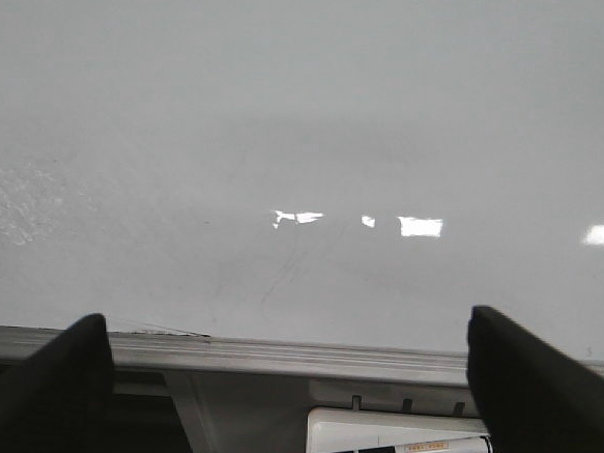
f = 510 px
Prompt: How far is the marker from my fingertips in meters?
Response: 0.349

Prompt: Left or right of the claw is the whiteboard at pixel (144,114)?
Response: left

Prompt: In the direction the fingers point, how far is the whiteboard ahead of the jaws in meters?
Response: 0.206

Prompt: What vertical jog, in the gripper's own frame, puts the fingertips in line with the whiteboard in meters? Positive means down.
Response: -0.016

